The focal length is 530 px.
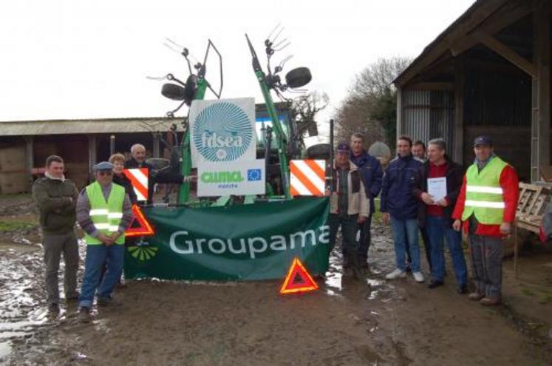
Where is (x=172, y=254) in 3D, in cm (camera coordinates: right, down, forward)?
(-133, 92, 685)

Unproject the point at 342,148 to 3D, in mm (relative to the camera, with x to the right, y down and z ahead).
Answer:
(882, -461, 7055)

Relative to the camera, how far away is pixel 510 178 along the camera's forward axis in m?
5.57

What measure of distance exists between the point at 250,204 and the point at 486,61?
36.3 feet

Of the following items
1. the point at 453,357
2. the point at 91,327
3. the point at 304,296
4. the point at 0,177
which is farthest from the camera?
the point at 0,177

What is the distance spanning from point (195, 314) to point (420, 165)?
3.34 meters

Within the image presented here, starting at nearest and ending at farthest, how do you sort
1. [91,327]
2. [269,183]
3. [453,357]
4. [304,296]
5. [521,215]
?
[453,357]
[91,327]
[304,296]
[521,215]
[269,183]

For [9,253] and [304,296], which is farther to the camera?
[9,253]

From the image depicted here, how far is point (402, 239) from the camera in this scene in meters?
6.91

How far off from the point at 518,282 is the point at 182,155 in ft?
16.1

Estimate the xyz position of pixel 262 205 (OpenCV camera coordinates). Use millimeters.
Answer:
(-168, 281, 6738)

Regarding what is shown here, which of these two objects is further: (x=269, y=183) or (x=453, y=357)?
(x=269, y=183)

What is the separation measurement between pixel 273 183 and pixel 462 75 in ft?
25.7

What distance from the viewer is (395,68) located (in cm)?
4881

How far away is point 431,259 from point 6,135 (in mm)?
25510

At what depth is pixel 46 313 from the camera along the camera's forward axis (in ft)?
18.9

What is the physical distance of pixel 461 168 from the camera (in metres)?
6.42

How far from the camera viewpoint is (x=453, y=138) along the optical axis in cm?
1596

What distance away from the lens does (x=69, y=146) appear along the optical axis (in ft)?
91.9

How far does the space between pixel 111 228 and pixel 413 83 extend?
39.0 feet

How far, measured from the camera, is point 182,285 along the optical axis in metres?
6.75

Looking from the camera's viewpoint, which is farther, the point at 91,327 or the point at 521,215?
the point at 521,215

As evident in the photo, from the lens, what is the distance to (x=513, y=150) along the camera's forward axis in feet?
50.0
